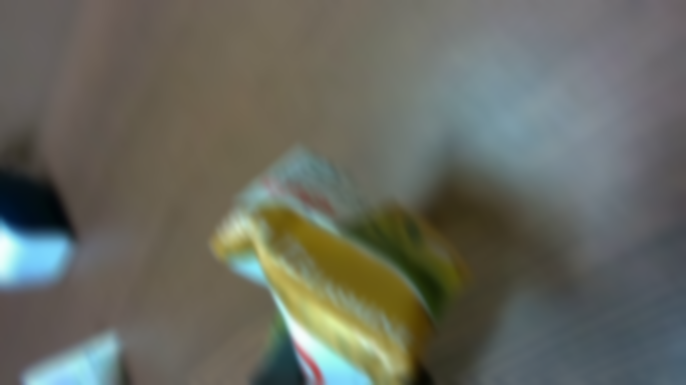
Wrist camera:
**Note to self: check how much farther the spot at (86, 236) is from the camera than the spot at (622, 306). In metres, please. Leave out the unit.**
0.254

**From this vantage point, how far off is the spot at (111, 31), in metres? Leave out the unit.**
0.331

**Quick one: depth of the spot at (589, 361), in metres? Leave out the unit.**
0.143

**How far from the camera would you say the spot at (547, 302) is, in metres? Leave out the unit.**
0.149

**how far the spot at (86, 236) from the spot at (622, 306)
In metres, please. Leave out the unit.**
0.464

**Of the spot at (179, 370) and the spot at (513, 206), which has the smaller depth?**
spot at (513, 206)

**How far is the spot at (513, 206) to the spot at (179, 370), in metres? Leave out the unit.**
0.301

